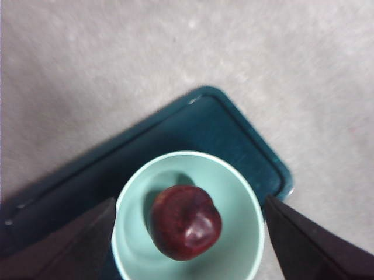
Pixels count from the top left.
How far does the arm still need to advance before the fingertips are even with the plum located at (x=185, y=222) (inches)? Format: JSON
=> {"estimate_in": 2.8}
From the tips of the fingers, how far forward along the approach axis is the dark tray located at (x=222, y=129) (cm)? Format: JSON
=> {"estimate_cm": 19.1}
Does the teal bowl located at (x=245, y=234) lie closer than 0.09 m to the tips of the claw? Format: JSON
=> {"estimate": false}
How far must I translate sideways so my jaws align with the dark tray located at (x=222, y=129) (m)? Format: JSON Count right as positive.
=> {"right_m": 0.035}
